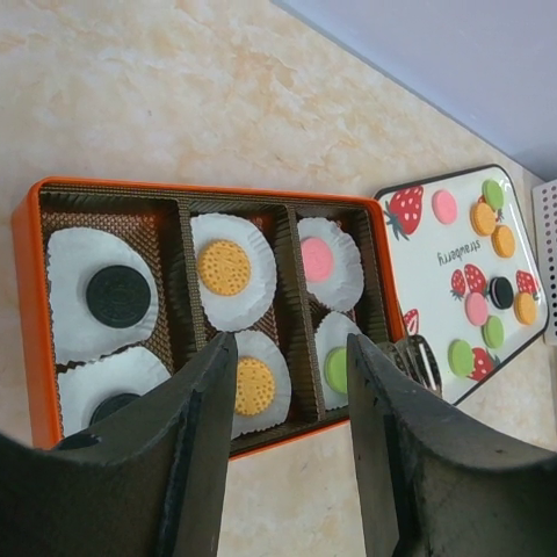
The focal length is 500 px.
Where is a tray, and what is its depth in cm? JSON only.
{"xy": [440, 251], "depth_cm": 64.3}
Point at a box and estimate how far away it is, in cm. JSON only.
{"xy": [28, 302], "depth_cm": 31.3}
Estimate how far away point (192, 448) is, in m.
0.081
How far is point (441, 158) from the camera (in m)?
0.689
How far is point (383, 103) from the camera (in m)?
0.629
